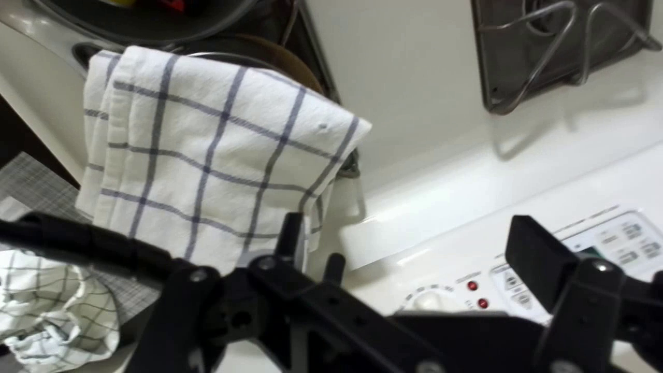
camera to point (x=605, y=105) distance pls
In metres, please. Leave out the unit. 0.516
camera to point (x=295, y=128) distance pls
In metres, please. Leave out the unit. 0.281
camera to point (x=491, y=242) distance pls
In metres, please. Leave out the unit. 0.483
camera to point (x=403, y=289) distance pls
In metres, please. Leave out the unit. 0.486
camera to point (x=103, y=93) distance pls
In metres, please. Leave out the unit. 0.266
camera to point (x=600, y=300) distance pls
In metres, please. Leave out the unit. 0.092
